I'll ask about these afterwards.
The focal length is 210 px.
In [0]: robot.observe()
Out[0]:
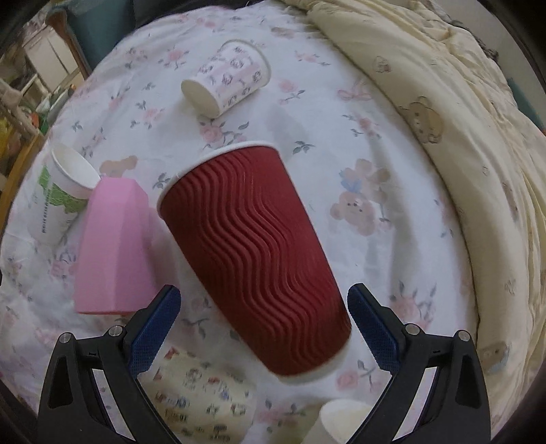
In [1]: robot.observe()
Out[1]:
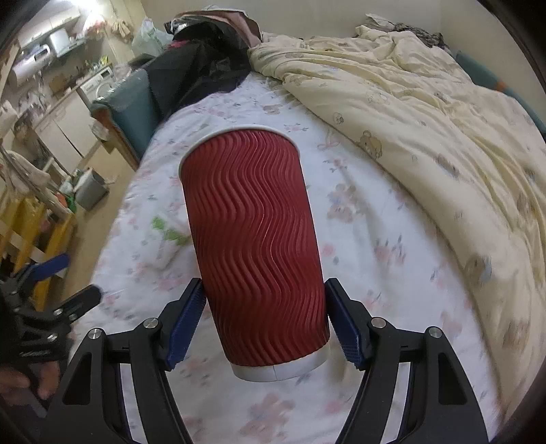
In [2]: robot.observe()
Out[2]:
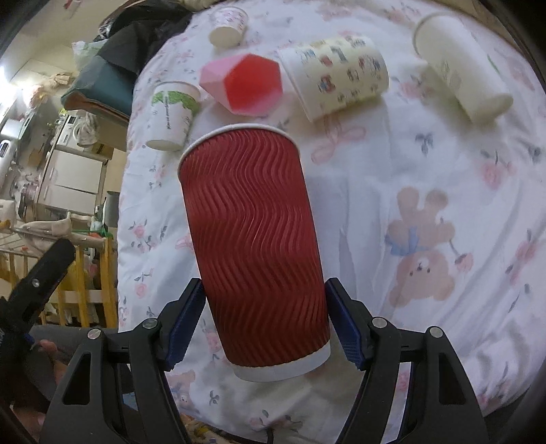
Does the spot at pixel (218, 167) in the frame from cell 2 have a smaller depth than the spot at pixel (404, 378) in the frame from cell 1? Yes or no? yes
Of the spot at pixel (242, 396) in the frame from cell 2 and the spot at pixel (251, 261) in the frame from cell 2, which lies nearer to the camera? the spot at pixel (251, 261) in the frame from cell 2
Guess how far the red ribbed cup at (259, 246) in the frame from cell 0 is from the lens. 9.3 cm
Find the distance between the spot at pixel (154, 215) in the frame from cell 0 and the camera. 16.0 cm
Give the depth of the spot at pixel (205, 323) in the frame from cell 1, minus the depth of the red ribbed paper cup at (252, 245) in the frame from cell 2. 17.3 cm
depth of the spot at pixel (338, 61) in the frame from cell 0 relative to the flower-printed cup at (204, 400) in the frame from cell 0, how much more 15.5 cm
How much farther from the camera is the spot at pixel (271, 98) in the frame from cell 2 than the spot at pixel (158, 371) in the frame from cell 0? 9.7 cm
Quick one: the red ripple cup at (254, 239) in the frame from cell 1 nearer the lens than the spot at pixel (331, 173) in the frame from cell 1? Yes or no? yes
